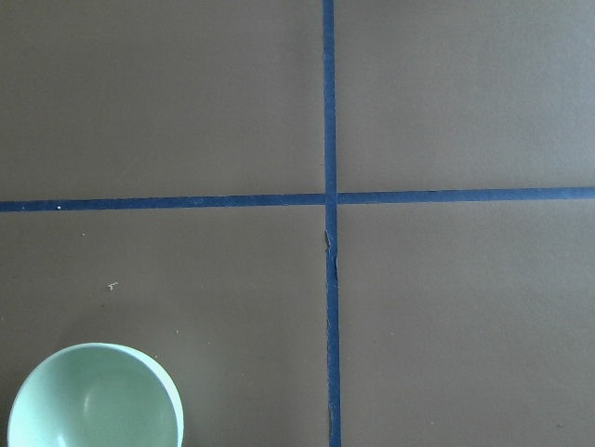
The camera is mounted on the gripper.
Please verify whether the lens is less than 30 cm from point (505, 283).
no
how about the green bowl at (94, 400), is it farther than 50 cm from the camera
no
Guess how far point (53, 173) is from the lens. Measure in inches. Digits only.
15.9
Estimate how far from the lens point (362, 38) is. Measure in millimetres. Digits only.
394
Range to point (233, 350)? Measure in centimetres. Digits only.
37.9
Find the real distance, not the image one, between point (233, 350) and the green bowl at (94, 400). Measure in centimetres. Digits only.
12.9
